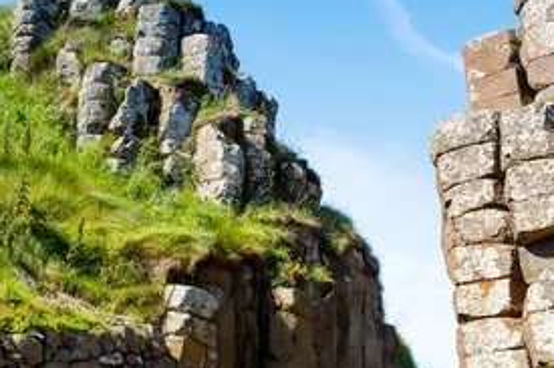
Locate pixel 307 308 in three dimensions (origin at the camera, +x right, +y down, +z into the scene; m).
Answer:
(0.53, 2.20, 16.85)

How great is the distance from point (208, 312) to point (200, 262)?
1.05 meters

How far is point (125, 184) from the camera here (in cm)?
1915

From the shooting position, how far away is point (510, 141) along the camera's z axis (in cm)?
1030

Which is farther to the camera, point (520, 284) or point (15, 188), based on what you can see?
point (15, 188)

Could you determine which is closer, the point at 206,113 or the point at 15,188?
the point at 15,188

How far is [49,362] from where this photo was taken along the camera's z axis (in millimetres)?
11764

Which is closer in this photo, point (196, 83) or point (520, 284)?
point (520, 284)

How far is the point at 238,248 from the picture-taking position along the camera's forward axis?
16503mm

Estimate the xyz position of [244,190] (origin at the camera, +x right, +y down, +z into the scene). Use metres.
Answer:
(-0.66, 0.13, 19.53)

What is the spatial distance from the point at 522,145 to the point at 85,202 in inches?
358

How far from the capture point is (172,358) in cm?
1417

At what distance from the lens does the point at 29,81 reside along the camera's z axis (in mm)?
24605

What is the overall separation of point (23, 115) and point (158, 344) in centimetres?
890

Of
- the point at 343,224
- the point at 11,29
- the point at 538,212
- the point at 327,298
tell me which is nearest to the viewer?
the point at 538,212

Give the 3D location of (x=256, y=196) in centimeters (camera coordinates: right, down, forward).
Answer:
(-42, 25, 1954)

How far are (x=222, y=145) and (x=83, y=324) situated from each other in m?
7.70

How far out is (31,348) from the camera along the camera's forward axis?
37.7 feet

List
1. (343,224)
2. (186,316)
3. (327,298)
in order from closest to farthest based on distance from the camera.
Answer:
(186,316) < (327,298) < (343,224)

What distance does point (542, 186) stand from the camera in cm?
995

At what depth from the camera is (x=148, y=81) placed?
73.6 ft

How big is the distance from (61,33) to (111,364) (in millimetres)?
14910

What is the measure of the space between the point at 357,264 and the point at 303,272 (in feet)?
13.4
